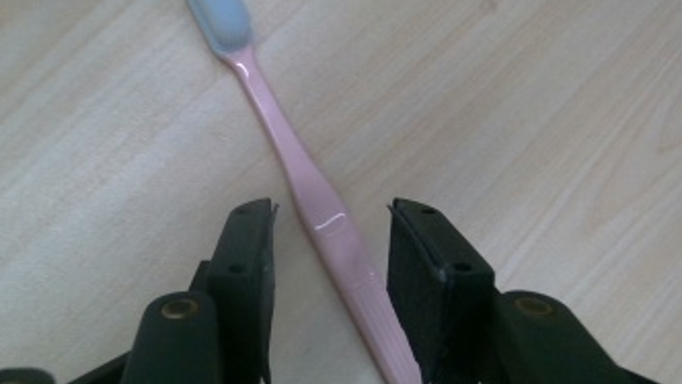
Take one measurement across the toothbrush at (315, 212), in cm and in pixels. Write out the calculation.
Physical size ≈ 1.3 cm
Edges: (301, 219), (340, 200)
Apparent size = √((340 - 301)² + (219 - 200)²) = 43 px
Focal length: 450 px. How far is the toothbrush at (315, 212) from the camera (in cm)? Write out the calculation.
Distance = focal length · physical size / apparent size = 450 · 1.3 / 43 = 13.6 cm
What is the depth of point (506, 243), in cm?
14.6
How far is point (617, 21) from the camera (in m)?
0.157
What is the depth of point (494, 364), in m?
0.070
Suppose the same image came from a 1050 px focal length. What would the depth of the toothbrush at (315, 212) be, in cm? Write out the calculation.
Distance = focal length · physical size / apparent size = 1050 · 1.3 / 43 = 31.7 cm
